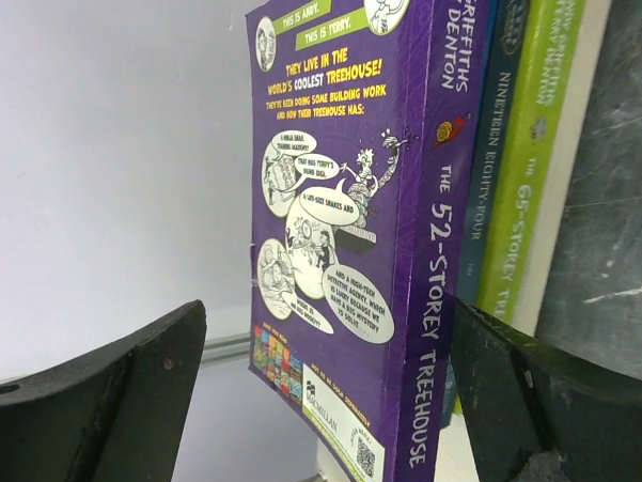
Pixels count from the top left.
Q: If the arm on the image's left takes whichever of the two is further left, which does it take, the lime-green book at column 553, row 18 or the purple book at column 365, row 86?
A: the purple book
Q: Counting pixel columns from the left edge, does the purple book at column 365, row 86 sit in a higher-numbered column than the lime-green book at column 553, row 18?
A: no
